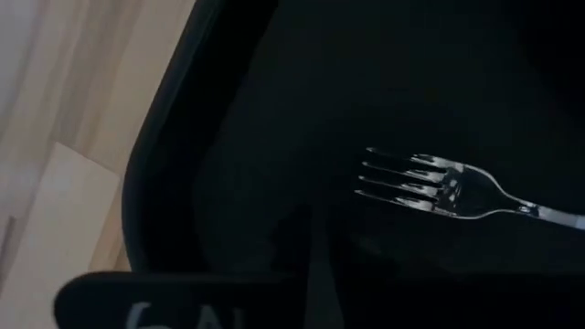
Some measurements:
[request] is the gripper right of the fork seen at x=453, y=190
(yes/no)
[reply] No.
